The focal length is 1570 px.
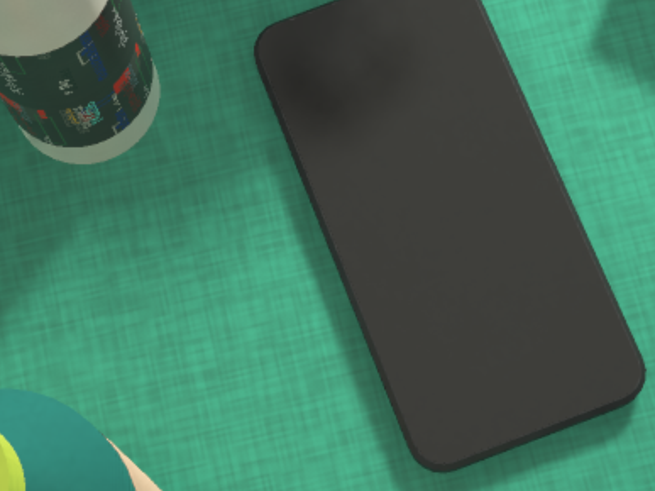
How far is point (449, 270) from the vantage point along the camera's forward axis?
0.457m

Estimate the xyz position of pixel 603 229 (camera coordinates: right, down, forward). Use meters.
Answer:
(0.081, -0.005, 0.467)

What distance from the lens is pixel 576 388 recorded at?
1.461 feet

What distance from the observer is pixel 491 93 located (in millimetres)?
472

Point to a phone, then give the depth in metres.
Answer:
(447, 219), 0.461 metres

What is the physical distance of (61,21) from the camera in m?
0.390

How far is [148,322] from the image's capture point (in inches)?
18.30

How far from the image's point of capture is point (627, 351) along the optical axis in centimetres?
44.8

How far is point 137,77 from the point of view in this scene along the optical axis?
452mm

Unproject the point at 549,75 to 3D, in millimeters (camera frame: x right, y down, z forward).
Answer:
(67, -52, 482)

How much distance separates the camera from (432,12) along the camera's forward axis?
48.0cm
